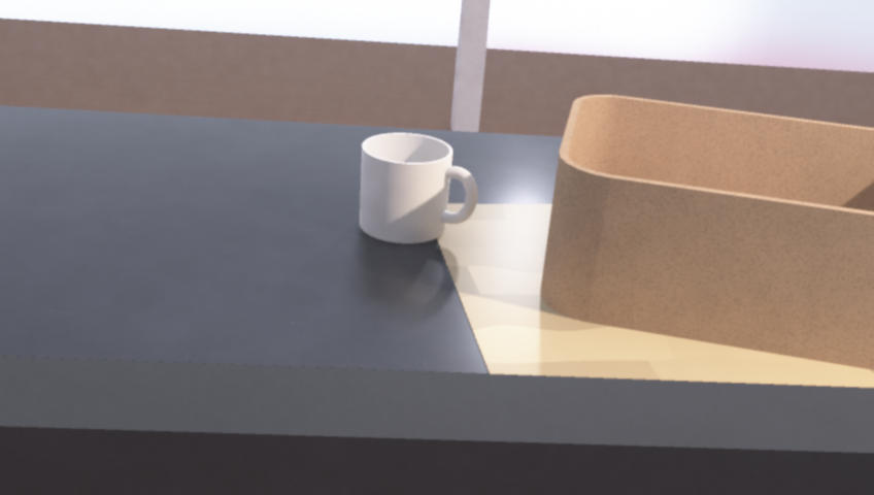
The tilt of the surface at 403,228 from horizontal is 89°.
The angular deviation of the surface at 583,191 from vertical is 0°.
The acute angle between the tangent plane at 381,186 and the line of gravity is 0°.
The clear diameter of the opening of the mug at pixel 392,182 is 7.1 cm.
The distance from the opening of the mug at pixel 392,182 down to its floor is 6.3 cm.
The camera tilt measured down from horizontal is 25°.
